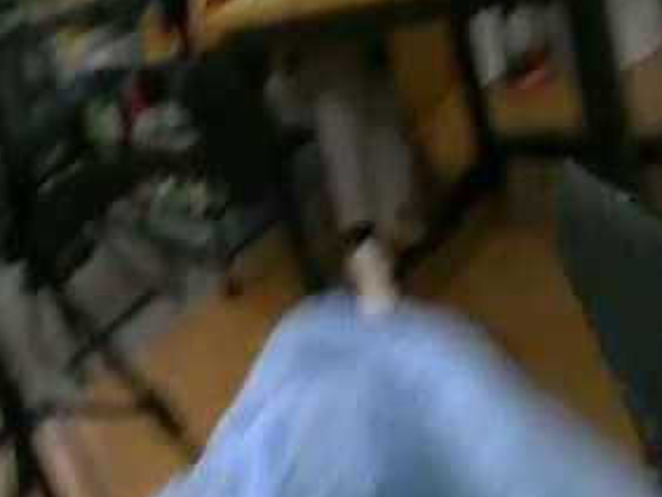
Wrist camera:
- depth order pixel (477,216) vs pixel (85,55) - farther: Pixel (85,55).
- sensor-to-pixel (242,230) distance: 265 centimetres.
- sensor-to-pixel (259,85) distance: 182 centimetres.
- more distant of pixel (510,141) / pixel (339,453): Pixel (510,141).
- pixel (78,371) camera range: 245 centimetres.
- distance between pixel (259,85) and pixel (242,230): 88 centimetres.
